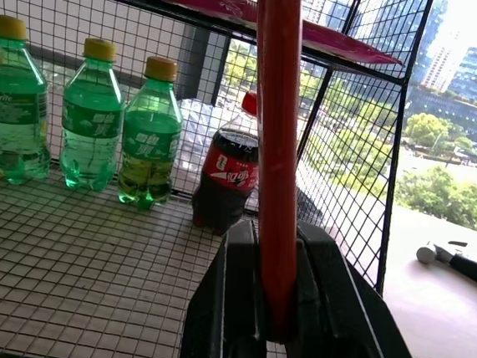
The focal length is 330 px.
**Would the cap at (160, 69) be narrow enough to fit between fingers spread 40mm apart? Write 1 for yes and 0 for no.**
1

**Compared with the cap at (160, 69), is the cola bottle at (229, 175) down or up in the picture?**
Down

**which way should the cap at (160, 69) move sideways to be horizontally centered in the image? one word please.**
Right

